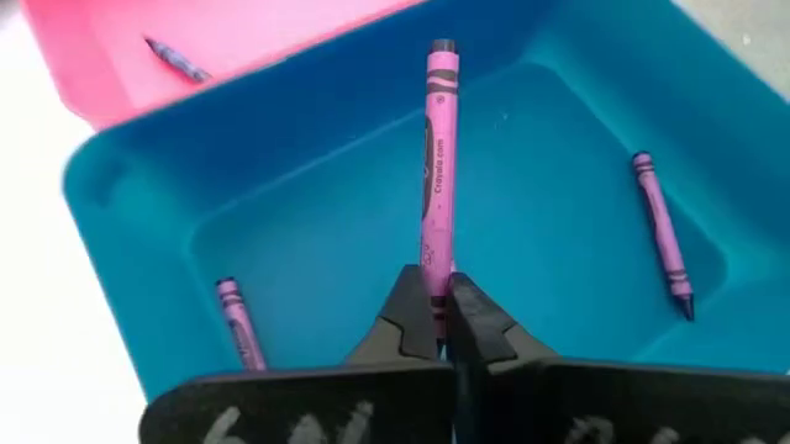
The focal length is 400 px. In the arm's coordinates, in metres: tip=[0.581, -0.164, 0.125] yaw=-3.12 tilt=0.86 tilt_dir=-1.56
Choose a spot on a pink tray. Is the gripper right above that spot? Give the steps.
Pink tray: pixel (248, 51)
Spot straight below the gripper: (438, 291)
Error right in the image ≈ -0.099 m
Error up in the image ≈ 0.164 m
Image right, in the arm's axes = (cos(yaw), sin(yaw)) = (cos(-3.12), sin(-3.12)) = (-1.000, -0.022)
Image up, in the arm's axes = (-sin(yaw), cos(yaw)) = (0.022, -1.000)
Move = error right × image right + error up × image up = -0.099 × (-1.000, -0.022) + 0.164 × (0.022, -1.000) = (0.103, -0.162) m
New position = tip + move = (0.581, -0.164) + (0.103, -0.162) = (0.684, -0.326) m
Length of the move = √(0.103² + (-0.162)²) = 0.192 m
Lined up (within 0.02 m)? 0.192 ≥ 0.02, so no
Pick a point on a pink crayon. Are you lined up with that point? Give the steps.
Pink crayon: pixel (441, 174)
Spot straight below the gripper: (438, 291)
Error right in the image ≈ -0.001 m
Error up in the image ≈ 0.022 m
Image right, in the arm's axes = (cos(yaw), sin(yaw)) = (cos(-3.12), sin(-3.12)) = (-1.000, -0.022)
Image up, in the arm's axes = (-sin(yaw), cos(yaw)) = (0.022, -1.000)
Move = error right × image right + error up × image up = -0.001 × (-1.000, -0.022) + 0.022 × (0.022, -1.000) = (0.001, -0.022) m
New position = tip + move = (0.581, -0.164) + (0.001, -0.022) = (0.582, -0.186) m
Length of the move = √(0.001² + (-0.022)²) = 0.022 m
Lined up (within 0.02 m)? 0.022 ≥ 0.02, so no
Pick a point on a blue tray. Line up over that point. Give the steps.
Blue tray: pixel (149, 248)
Spot straight below the gripper: (438, 291)
Error right in the image ≈ -0.111 m
Error up in the image ≈ 0.031 m
Image right, in the arm's axes = (cos(yaw), sin(yaw)) = (cos(-3.12), sin(-3.12)) = (-1.000, -0.022)
Image up, in the arm's axes = (-sin(yaw), cos(yaw)) = (0.022, -1.000)
Move = error right × image right + error up × image up = -0.111 × (-1.000, -0.022) + 0.031 × (0.022, -1.000) = (0.112, -0.029) m
New position = tip + move = (0.581, -0.164) + (0.112, -0.029) = (0.693, -0.193) m
Length of the move = √(0.112² + (-0.029)²) = 0.116 m
Lined up already (within 0.02 m)? 0.116 ≥ 0.02, so no
